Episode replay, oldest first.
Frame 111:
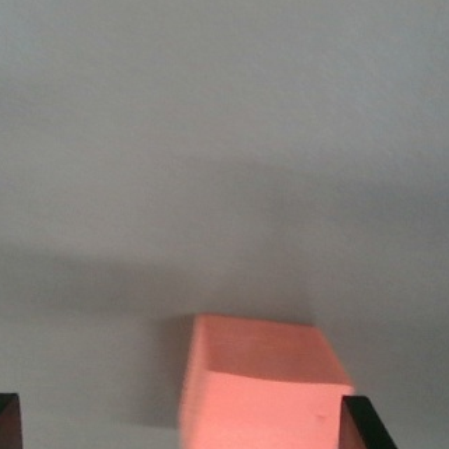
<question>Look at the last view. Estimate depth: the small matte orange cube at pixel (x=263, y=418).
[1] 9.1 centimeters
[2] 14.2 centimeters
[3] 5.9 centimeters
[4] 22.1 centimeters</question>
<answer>[4] 22.1 centimeters</answer>
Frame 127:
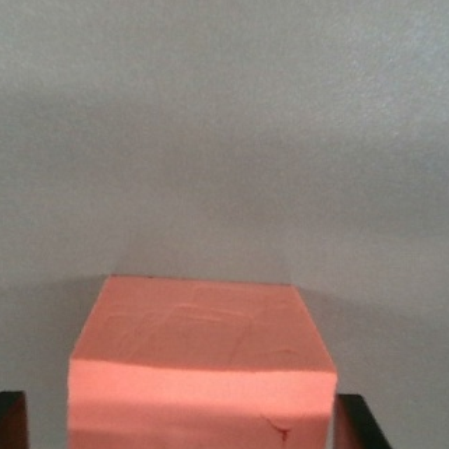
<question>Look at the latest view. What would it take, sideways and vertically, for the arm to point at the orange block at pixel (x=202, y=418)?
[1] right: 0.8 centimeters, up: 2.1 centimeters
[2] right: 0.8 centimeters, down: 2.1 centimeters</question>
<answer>[1] right: 0.8 centimeters, up: 2.1 centimeters</answer>
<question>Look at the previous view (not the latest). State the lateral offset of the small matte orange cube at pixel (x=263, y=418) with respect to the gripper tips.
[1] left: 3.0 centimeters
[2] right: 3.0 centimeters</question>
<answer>[2] right: 3.0 centimeters</answer>
